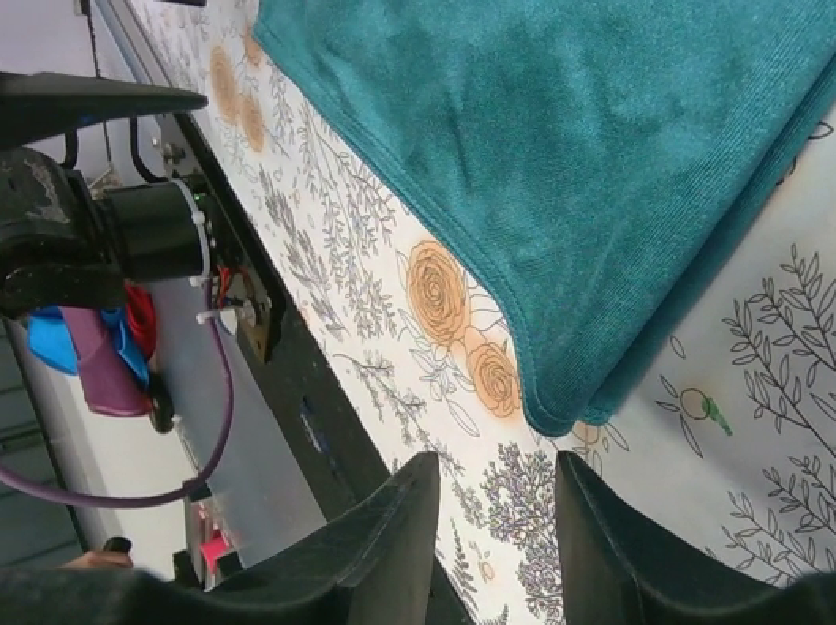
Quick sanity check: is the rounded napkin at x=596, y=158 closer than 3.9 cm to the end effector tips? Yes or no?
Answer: No
